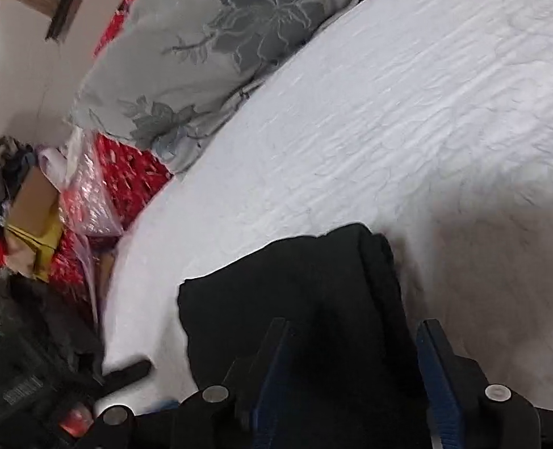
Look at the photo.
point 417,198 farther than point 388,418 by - 5.3 cm
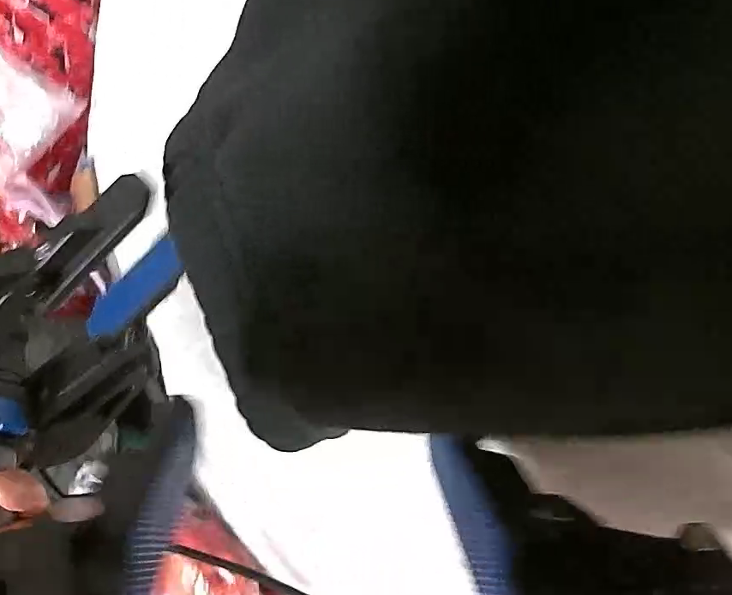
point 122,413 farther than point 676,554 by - 13.3 cm
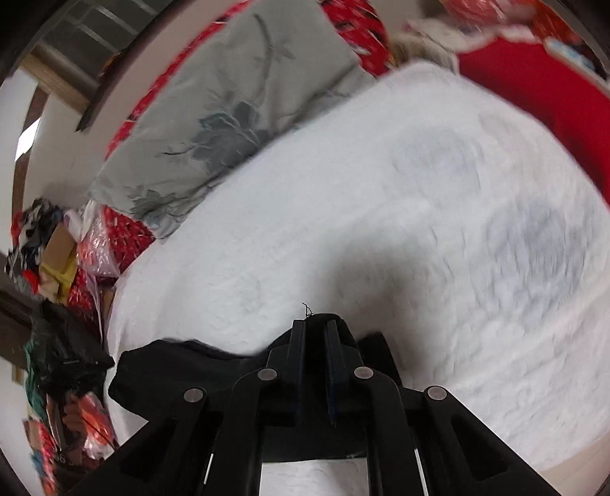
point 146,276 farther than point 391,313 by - 33.8 cm
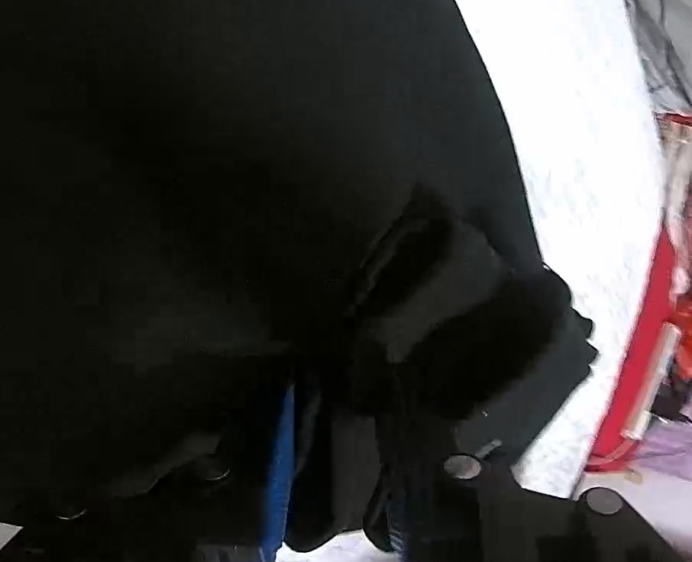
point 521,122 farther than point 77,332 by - 10.1 cm
